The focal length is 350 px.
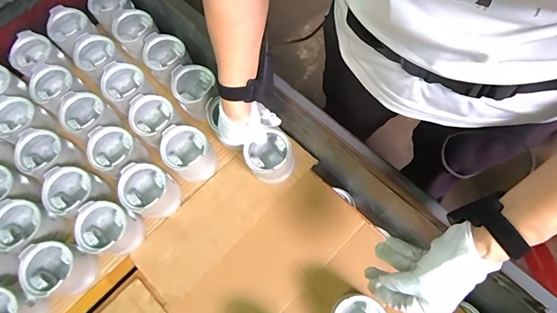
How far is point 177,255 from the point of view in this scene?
64.5cm

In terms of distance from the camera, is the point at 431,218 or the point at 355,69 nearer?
the point at 355,69

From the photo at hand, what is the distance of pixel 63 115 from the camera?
0.68 m

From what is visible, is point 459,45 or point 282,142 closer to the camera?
point 459,45

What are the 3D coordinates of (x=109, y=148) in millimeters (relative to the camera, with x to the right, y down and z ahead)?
(-322, -15, 686)

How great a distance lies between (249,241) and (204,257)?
8.5cm

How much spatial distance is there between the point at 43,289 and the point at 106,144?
10.21 inches

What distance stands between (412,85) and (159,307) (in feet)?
1.81

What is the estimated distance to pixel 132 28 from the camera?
0.76 metres

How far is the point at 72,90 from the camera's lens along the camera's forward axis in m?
0.69

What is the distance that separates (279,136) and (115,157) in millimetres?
332

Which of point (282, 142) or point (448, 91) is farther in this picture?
point (282, 142)

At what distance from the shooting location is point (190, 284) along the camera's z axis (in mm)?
626

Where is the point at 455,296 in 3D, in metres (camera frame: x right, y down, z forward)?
(0.188, 0.148, 0.364)

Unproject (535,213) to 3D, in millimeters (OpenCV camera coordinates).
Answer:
(242, 54, 317)

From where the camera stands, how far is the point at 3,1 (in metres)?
0.69

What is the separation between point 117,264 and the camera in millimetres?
656

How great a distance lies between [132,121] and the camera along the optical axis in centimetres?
67.3

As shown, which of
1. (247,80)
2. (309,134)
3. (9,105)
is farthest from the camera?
(9,105)

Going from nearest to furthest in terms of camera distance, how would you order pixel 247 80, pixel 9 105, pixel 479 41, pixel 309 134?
1. pixel 479 41
2. pixel 247 80
3. pixel 309 134
4. pixel 9 105

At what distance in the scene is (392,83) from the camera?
0.39 meters

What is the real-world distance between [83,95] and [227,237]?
1.271 ft

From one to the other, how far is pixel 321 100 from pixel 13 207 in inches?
38.49
